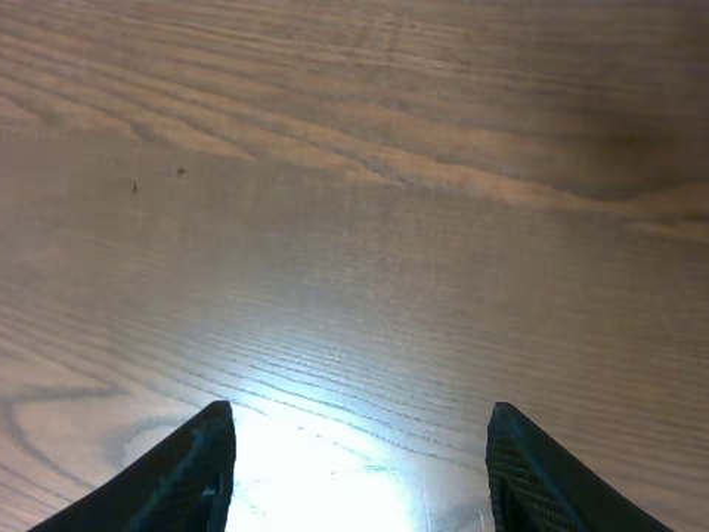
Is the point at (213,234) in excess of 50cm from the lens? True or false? false
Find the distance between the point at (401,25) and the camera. 32.3cm
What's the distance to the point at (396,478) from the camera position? 30.8cm
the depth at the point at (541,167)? 30.1cm
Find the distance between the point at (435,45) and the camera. 31.8cm
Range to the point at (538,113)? 30.4cm
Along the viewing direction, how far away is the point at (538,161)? 30.2cm
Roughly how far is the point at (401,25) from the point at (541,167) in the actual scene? 13.5cm
